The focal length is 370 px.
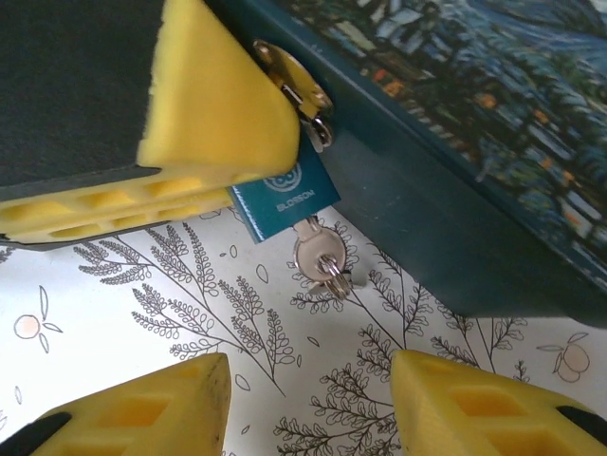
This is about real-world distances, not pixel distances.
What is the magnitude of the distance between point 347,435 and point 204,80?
0.113 m

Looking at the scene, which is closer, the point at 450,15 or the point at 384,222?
the point at 450,15

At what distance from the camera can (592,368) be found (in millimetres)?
129

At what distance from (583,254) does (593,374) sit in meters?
0.100

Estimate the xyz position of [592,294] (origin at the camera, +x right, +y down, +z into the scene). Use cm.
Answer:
(4.7, 1.1, 6.0)

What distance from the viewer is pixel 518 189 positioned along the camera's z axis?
0.062 m

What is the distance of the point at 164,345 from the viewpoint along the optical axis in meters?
0.125

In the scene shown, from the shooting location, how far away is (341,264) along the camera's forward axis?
11.1 centimetres

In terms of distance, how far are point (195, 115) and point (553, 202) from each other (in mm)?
63

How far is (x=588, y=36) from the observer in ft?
0.232

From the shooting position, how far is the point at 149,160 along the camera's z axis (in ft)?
0.195

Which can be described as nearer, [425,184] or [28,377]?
[425,184]

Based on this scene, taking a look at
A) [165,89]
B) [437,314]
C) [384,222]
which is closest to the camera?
[165,89]

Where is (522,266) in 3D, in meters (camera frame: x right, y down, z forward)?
(0.041, 0.007, 0.070)

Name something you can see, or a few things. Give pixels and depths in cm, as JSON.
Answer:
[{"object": "brass clasp", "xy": [289, 80], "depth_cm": 7.8}]

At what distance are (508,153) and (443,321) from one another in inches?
3.23

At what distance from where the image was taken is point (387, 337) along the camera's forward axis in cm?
12.8

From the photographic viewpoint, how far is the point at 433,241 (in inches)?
3.75
